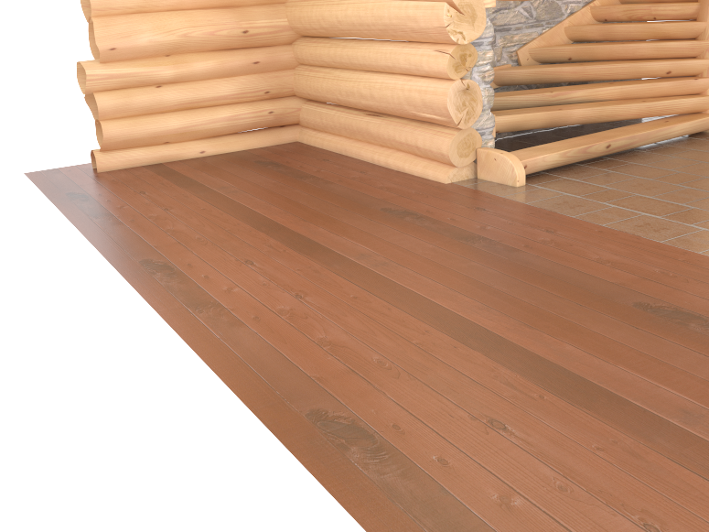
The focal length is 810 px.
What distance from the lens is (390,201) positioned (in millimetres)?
6711

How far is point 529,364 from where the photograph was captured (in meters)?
3.71

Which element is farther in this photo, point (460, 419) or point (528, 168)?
point (528, 168)

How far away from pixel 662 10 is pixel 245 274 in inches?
231

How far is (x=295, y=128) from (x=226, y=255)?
440 cm

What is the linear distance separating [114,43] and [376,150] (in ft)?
9.47

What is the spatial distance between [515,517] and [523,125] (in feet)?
18.1

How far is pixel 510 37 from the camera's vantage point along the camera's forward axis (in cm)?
867

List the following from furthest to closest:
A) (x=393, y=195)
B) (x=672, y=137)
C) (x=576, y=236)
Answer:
(x=672, y=137)
(x=393, y=195)
(x=576, y=236)

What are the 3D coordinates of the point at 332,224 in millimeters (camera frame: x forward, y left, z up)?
(6185, 166, 312)

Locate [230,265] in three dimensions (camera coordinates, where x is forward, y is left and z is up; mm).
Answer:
(5437, 828, 5)

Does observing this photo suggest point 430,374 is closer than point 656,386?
No

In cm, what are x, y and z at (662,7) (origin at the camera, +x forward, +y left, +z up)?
(856, -326, 273)

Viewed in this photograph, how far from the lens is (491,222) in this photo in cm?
595

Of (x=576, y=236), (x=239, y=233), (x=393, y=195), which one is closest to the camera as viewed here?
(x=576, y=236)

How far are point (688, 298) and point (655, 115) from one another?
446 cm

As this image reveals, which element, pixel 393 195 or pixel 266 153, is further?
pixel 266 153

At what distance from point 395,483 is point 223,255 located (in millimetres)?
3052

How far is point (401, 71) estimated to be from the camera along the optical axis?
7.57 metres

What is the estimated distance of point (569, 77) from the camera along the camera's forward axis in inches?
334

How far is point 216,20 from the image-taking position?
8.86 meters

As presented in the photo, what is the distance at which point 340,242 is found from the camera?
18.8ft

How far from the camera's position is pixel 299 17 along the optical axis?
8.91 metres
